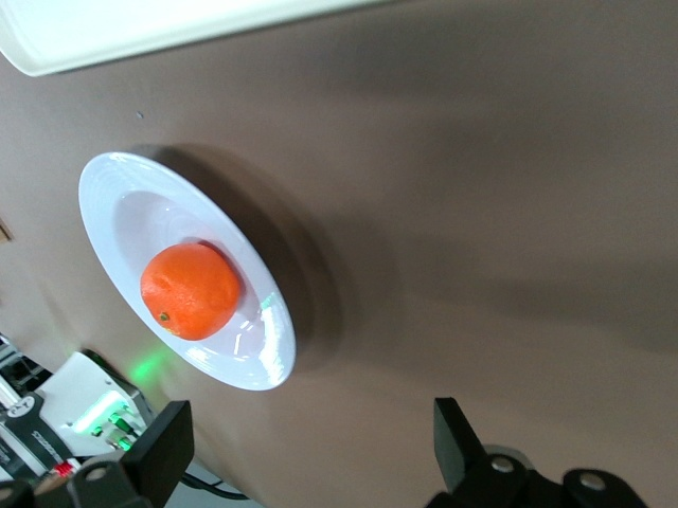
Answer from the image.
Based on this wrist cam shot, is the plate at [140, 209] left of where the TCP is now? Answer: yes
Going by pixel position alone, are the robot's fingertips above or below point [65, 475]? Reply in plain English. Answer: The robot's fingertips appear above point [65, 475] in the photo.
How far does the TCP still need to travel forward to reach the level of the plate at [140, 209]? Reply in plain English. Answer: The forward distance from the fingertips along the approach axis to the plate at [140, 209] is 16.7 cm.
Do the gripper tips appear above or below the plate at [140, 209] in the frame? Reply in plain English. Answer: In the frame, the gripper tips are below the plate at [140, 209].
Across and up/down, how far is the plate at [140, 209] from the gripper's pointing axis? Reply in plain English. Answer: In the tool frame, pointing the fingers straight at the plate at [140, 209] calls for a shift of 14.5 cm to the left and 7.8 cm up.
